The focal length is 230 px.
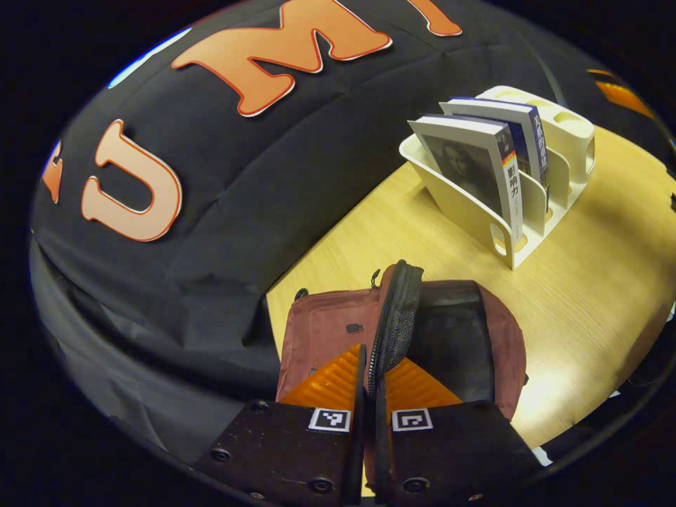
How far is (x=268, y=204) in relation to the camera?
50.4 centimetres

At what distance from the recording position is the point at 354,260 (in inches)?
21.65

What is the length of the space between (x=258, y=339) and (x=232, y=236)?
1.284 ft

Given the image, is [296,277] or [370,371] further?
[296,277]

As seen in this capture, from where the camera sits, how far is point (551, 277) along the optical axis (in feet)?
0.800

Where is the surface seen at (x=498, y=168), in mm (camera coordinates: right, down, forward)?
(179, -113, 191)

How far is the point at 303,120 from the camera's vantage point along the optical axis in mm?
382

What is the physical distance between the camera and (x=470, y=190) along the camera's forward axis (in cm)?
30.2

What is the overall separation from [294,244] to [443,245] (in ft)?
1.308

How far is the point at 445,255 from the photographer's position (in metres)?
0.401

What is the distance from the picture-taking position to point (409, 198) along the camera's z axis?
532mm

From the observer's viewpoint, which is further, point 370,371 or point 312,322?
point 312,322

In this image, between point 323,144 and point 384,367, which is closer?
point 384,367

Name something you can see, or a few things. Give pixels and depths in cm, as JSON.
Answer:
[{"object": "black cloth wall", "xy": [197, 232], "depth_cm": 47.1}, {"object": "cream bookshelf", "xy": [464, 211], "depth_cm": 31.5}, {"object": "dark red schoolbag", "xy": [330, 331], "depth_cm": 36.9}]

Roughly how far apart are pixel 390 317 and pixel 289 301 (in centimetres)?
55.1

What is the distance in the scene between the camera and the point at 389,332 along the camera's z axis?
0.403 ft

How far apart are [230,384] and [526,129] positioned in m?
0.969

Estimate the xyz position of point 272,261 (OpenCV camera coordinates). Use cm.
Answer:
(-19.0, 2.6, 63.6)
